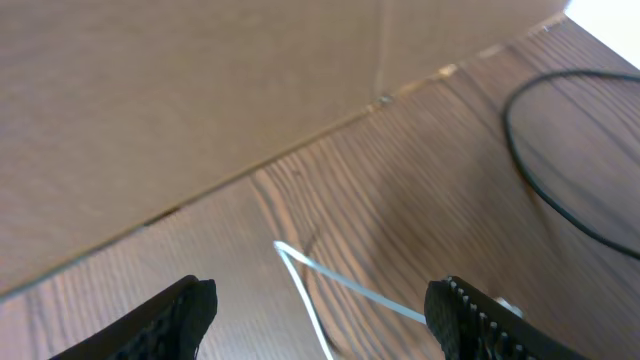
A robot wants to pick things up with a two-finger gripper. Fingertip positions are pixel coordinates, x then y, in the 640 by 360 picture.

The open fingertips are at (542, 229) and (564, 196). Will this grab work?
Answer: No

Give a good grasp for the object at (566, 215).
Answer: [[560, 243], [586, 212]]

